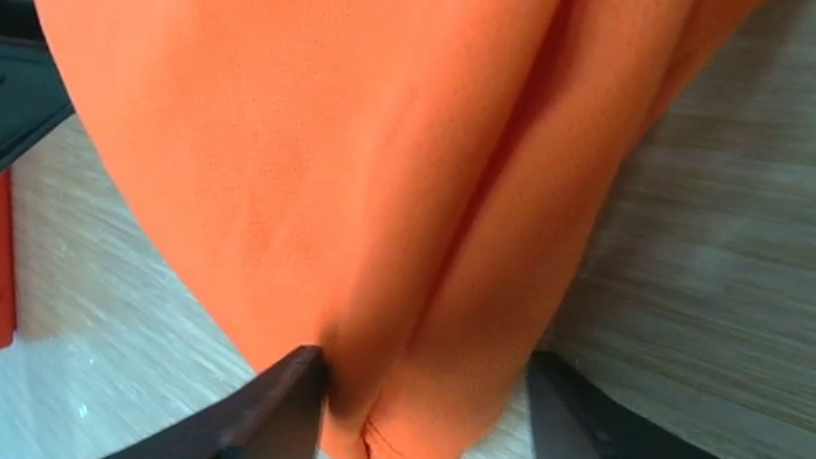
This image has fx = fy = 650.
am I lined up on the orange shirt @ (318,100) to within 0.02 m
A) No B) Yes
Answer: A
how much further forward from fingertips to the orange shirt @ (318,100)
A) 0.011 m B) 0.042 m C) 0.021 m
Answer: B
